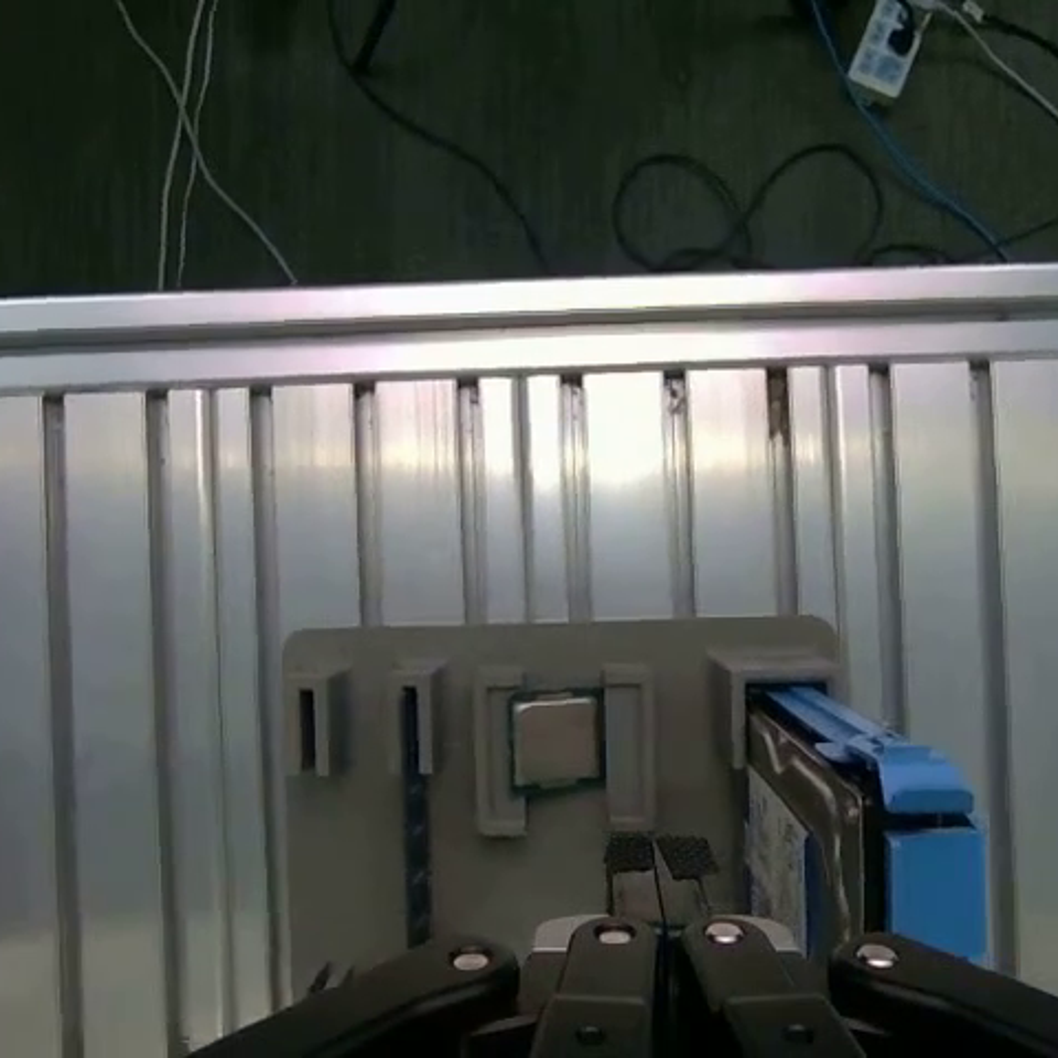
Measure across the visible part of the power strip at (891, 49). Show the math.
True size ~ 7.5 cm
Edge pixels: (862, 38), (913, 58)
Size in pixels = sqrt((913 - 862)**2 + (58 - 38)**2) = 55 px
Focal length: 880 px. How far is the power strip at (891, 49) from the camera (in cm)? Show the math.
Depth = focal length * true size / size in pixels = 880 * 7.5 / 55 = 120.0 cm
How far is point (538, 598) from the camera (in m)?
0.336
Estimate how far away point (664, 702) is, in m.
0.326
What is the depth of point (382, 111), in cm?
118.9
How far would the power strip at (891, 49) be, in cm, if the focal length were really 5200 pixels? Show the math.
Depth = focal length * true size / size in pixels = 5200 * 7.5 / 55 = 709.1 cm
